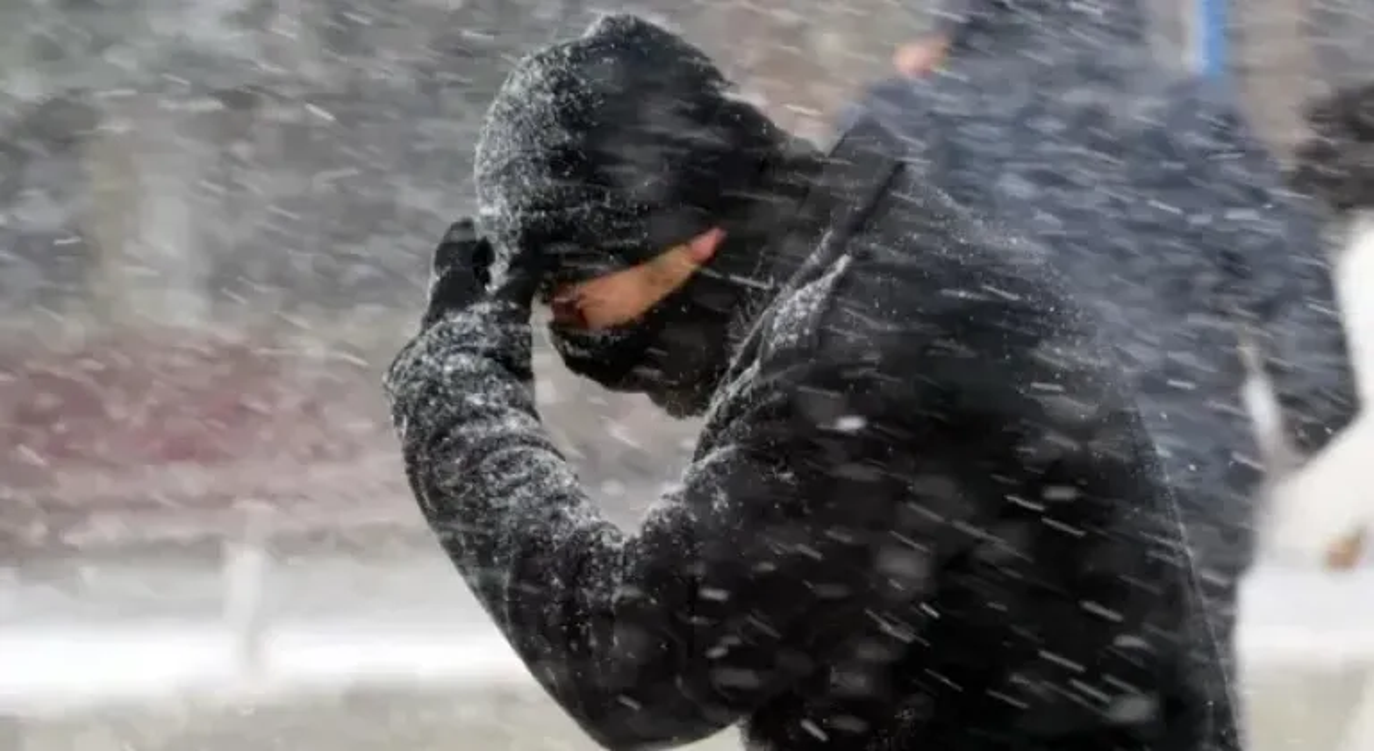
### In this picture, how far from the camera is the black glove? Measure in meters.
approximately 1.64 meters

### Camera-to-balaclava range? Measure in meters.
approximately 1.56 meters

### How far does the camera sit from the face mask? Measure in meters.
approximately 1.62 meters

### What is the depth value of pixel (843,335)? Measure in meters.
approximately 1.39 meters

### In this picture, how far from the camera is pixel (857,242)? Measure in meters.
approximately 1.44 meters

### i need the depth for pixel (784,417)
Measure in meters.
approximately 1.38 meters

### Checking: how far is pixel (879,344) from my camera right now? Measure in meters.
approximately 1.38 meters

### How much distance lies between the face mask at (666,344) and the balaclava at (637,195), point to point? Measure in meters.
approximately 0.12 meters

